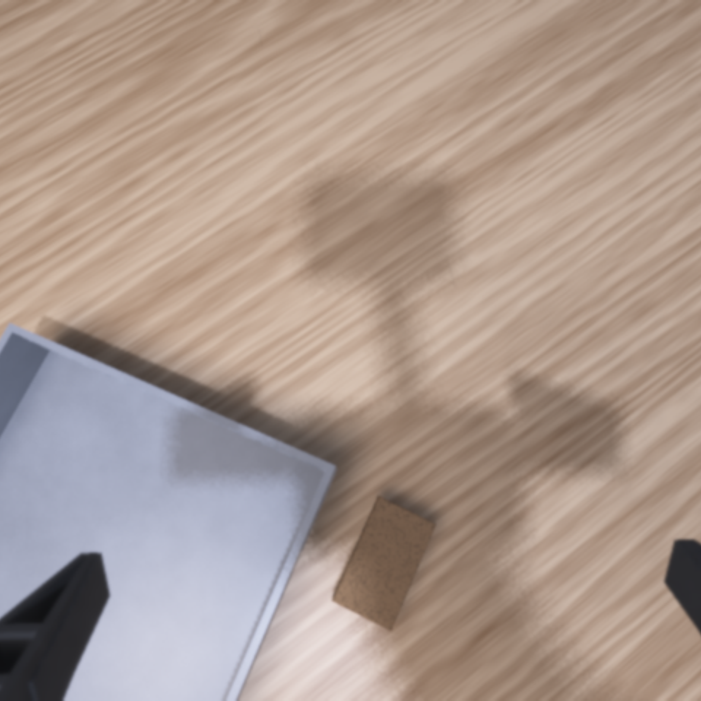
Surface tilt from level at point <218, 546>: 0°
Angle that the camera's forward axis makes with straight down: 14°
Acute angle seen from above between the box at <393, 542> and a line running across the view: 64°
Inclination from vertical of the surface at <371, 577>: 90°
